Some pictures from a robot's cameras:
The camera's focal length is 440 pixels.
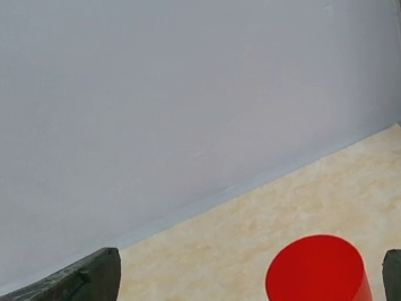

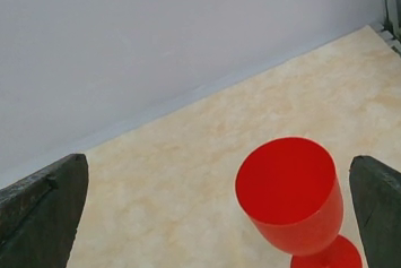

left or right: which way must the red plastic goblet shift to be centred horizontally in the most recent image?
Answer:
left
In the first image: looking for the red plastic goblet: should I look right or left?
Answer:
right
